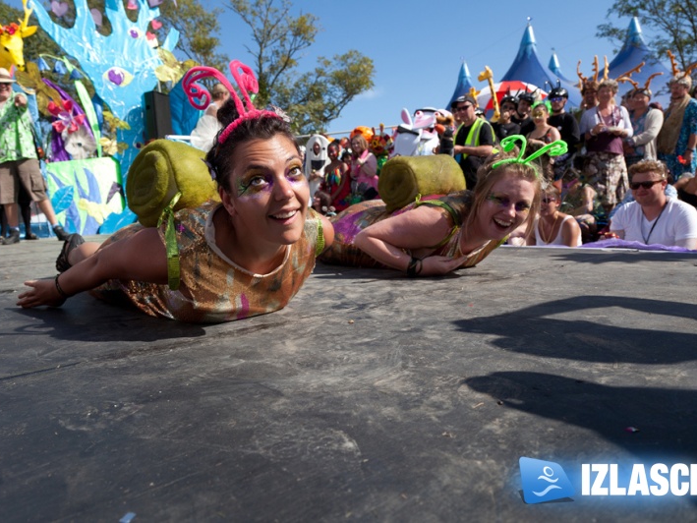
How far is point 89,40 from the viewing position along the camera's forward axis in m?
8.88

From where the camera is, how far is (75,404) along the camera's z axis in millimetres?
1356

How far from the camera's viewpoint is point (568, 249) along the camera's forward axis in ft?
14.6

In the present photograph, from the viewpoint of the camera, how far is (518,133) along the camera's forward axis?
578cm

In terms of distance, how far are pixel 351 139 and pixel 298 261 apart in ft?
21.5

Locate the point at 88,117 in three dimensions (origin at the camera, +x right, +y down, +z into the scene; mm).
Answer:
(-4149, -2303, 8583)

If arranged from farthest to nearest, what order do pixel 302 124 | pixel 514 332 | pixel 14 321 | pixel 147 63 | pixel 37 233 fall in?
pixel 302 124
pixel 147 63
pixel 37 233
pixel 14 321
pixel 514 332

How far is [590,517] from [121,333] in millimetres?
1746

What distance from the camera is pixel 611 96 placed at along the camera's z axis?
5.85 metres

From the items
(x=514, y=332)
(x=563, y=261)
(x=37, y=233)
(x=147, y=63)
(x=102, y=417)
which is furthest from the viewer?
(x=147, y=63)

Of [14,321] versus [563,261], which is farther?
[563,261]

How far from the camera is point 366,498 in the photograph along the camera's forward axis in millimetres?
928

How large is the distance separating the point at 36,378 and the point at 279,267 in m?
0.96

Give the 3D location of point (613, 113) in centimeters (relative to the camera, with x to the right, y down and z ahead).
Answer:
(278, -155, 581)

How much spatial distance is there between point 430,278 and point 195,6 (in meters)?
21.4

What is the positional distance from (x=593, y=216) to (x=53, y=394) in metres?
5.47

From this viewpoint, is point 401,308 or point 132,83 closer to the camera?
point 401,308

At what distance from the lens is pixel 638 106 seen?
604 cm

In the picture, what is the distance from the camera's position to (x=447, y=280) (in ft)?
10.3

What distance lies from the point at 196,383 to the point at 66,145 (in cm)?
821

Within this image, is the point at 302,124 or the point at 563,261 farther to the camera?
the point at 302,124

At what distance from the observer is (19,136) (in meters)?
6.47

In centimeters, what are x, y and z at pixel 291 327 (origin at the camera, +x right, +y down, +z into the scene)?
(-22, 25, 209)
